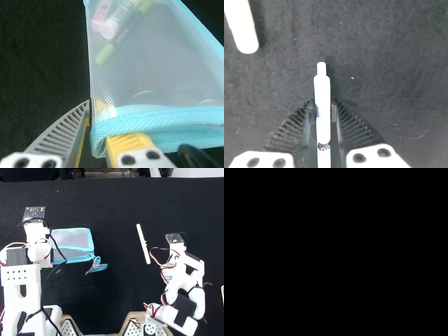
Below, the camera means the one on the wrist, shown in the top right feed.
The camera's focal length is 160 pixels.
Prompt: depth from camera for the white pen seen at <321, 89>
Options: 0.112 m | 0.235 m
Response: 0.112 m

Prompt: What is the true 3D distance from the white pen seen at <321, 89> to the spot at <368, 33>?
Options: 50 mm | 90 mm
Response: 50 mm

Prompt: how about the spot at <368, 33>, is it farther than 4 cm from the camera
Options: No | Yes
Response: Yes

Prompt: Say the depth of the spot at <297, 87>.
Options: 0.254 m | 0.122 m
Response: 0.122 m

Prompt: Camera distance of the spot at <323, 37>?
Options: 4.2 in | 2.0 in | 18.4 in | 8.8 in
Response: 4.2 in

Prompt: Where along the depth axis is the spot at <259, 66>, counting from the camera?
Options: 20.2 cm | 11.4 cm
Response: 11.4 cm

